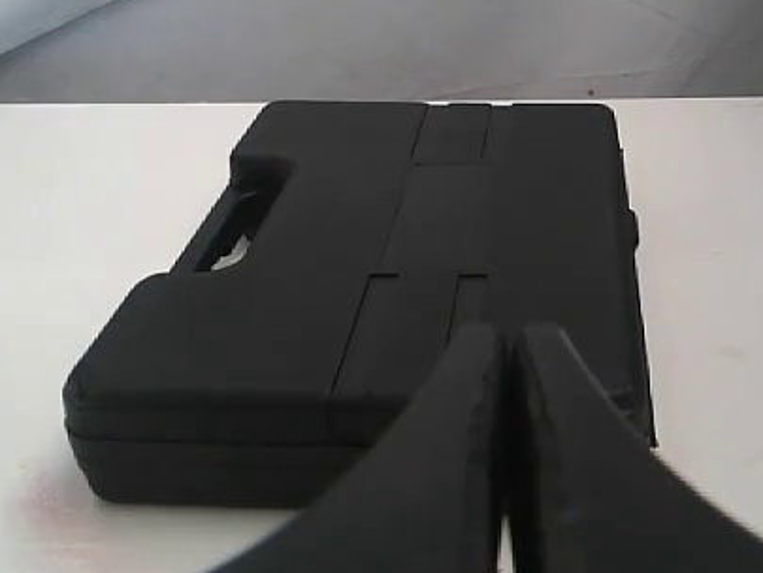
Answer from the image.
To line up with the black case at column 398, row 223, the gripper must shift left.
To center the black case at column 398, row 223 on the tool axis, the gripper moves 4.4cm to the left and 9.7cm down.
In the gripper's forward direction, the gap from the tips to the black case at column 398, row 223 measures 30.0cm.
